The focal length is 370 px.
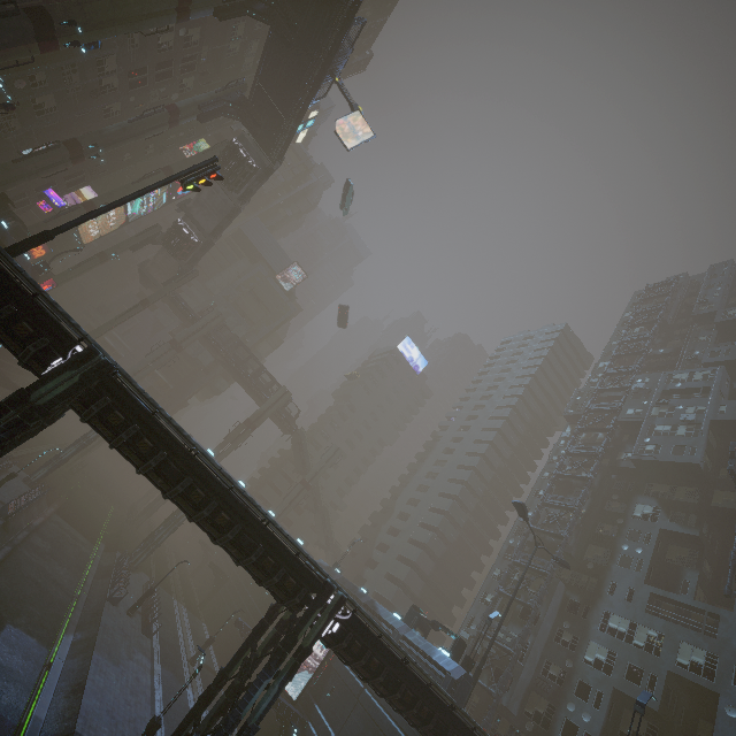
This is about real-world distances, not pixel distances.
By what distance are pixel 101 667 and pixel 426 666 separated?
20999 millimetres

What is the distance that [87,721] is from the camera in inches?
739

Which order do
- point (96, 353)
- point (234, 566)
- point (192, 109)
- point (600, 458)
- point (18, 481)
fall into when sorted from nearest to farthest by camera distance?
point (96, 353) < point (192, 109) < point (18, 481) < point (600, 458) < point (234, 566)

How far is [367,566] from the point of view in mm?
58406

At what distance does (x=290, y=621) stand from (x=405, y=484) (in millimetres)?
56556

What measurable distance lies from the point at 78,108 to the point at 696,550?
7128 centimetres

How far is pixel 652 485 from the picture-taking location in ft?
132

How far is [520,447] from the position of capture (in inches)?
2648

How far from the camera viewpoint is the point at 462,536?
59.4 m

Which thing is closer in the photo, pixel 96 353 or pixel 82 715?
pixel 96 353

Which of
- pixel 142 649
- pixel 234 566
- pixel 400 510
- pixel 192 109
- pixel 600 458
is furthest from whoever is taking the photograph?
pixel 400 510

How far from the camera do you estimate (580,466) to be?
147ft

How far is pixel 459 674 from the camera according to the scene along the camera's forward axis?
78.6 ft

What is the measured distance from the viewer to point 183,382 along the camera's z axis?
67562mm

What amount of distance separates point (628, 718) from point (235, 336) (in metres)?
63.0

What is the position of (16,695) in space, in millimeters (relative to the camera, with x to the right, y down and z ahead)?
(-17513, 16309, 18344)

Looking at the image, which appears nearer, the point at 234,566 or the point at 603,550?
the point at 603,550

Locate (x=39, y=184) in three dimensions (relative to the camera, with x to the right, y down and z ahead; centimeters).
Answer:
(-3343, -1868, 3747)

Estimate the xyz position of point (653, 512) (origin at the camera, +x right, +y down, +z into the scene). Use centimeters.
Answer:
(2936, 1483, 3781)

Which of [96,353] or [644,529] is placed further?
[644,529]

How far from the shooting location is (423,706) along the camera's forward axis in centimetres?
1752

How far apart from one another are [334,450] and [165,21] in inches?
2230

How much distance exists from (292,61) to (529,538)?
53.1m
